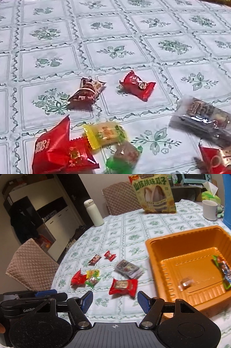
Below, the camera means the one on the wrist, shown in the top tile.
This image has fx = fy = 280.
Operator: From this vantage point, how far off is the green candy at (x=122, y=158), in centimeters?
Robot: Roughly 26.5 centimeters
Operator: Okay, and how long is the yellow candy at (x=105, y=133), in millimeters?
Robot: Roughly 39 millimeters
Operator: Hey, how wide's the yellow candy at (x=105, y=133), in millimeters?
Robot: Roughly 27 millimeters
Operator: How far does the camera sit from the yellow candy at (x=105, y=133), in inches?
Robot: Roughly 11.4 inches
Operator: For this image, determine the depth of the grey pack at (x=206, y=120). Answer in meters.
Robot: Roughly 0.303 meters
